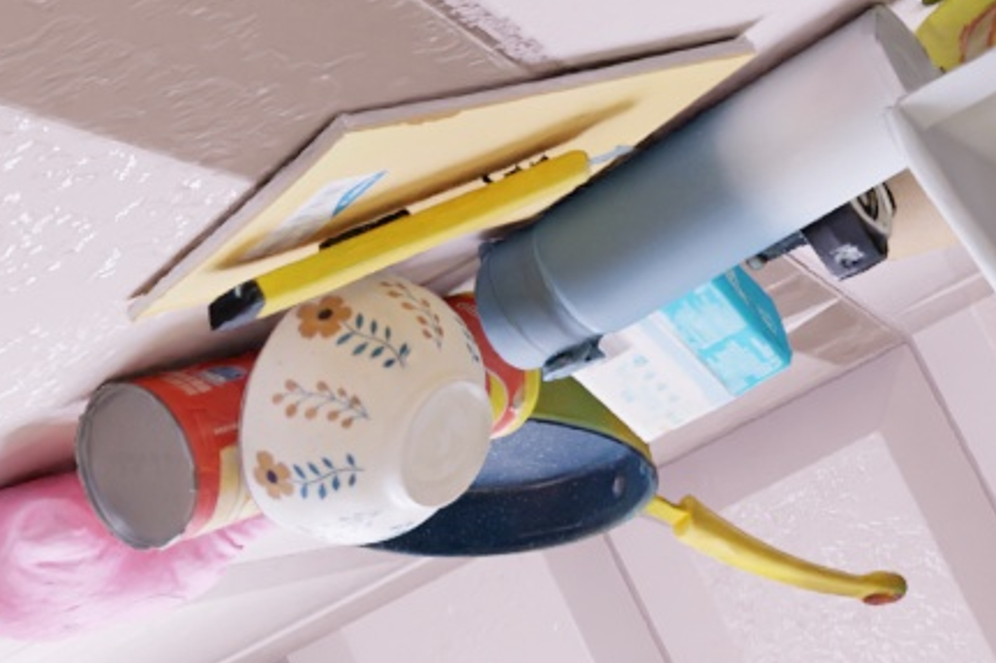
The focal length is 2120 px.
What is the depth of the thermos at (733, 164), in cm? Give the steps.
Opposite edges: (485, 333), (929, 63)
Physical size across the line of sight ≈ 21.8 cm
Size in pixels = √((929 - 485)² + (333 - 63)²) = 520 px
Distance = focal length × physical size / size in pixels = 2120 × 21.8 / 520 = 88.9 cm
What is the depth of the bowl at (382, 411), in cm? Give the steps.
Opposite edges: (367, 279), (367, 545)
Physical size across the line of sight ≈ 10.7 cm
Size in pixels = 545 - 279 = 266 px
Distance = focal length × physical size / size in pixels = 2120 × 10.7 / 266 = 85.3 cm
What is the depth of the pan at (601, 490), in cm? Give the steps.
Opposite edges: (395, 539), (908, 591)
Physical size across the line of sight ≈ 28.0 cm
Size in pixels = √((908 - 395)² + (591 - 539)²) = 516 px
Distance = focal length × physical size / size in pixels = 2120 × 28.0 / 516 = 115.0 cm
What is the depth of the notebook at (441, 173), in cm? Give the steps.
Opposite edges: (135, 292), (750, 58)
Physical size across the line of sight ≈ 23.7 cm
Size in pixels = √((750 - 135)² + (292 - 58)²) = 658 px
Distance = focal length × physical size / size in pixels = 2120 × 23.7 / 658 = 76.4 cm
